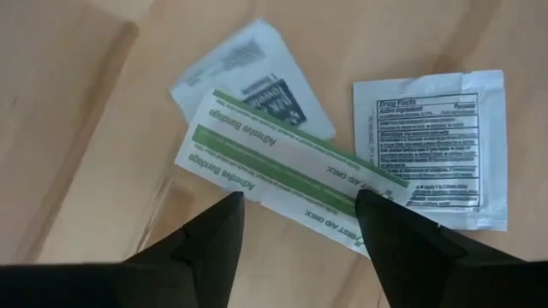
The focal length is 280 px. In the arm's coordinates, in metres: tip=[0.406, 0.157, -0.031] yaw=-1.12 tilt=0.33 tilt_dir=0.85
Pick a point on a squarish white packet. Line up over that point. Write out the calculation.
Squarish white packet: at (257, 73)
Where the gripper would land: (306, 199)
Offset right in the picture ~ -0.020 m
Offset up in the picture ~ 0.051 m
Picture right, in the arm's axes = (cos(yaw), sin(yaw)) = (cos(-1.12), sin(-1.12)) = (0.436, -0.900)
Picture up, in the arm's axes = (-sin(yaw), cos(yaw)) = (0.900, 0.436)
Move = offset right * picture right + offset up * picture up = -0.020 * (0.436, -0.900) + 0.051 * (0.900, 0.436) = (0.037, 0.040) m
New position = tip + move = (0.406, 0.157) + (0.037, 0.040) = (0.443, 0.197) m
Length of the move = sqrt(0.037**2 + 0.040**2) = 0.054 m
Lined up before the move (within 0.02 m)? 0.054 >= 0.02, so no
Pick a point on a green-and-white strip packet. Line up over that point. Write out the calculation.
Green-and-white strip packet: at (282, 175)
Where the gripper would land: (306, 199)
Offset right in the picture ~ -0.010 m
Offset up in the picture ~ 0.010 m
Picture right, in the arm's axes = (cos(yaw), sin(yaw)) = (cos(-1.12), sin(-1.12)) = (0.436, -0.900)
Picture up, in the arm's axes = (-sin(yaw), cos(yaw)) = (0.900, 0.436)
Move = offset right * picture right + offset up * picture up = -0.010 * (0.436, -0.900) + 0.010 * (0.900, 0.436) = (0.005, 0.013) m
New position = tip + move = (0.406, 0.157) + (0.005, 0.013) = (0.411, 0.170) m
Length of the move = sqrt(0.005**2 + 0.013**2) = 0.014 m
Lined up before the move (within 0.02 m)? 0.014 < 0.02, so yes
